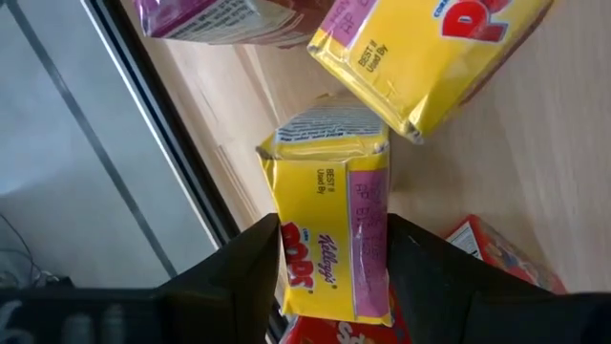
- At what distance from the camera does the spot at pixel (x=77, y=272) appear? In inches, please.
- Approximately 82 inches
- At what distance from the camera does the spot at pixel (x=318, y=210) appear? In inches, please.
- Approximately 4 inches
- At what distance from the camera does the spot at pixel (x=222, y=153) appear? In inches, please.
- Approximately 12 inches
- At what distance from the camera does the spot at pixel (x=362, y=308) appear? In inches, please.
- Approximately 4 inches
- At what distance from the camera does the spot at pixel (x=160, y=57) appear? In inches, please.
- Approximately 11 inches
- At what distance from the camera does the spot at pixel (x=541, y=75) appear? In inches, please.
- Approximately 6 inches
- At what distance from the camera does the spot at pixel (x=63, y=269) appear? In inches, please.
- Approximately 84 inches
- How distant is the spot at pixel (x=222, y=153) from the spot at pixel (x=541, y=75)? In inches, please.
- Approximately 10 inches
